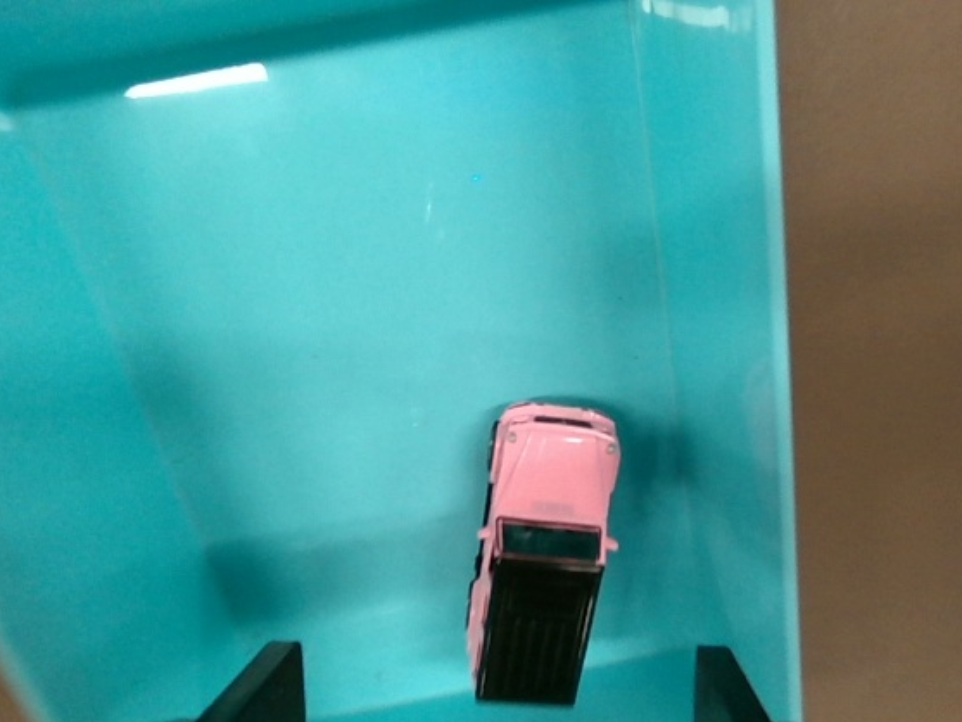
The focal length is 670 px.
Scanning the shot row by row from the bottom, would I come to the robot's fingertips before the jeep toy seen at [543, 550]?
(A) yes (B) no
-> A
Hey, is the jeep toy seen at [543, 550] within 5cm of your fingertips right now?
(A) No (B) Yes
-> A
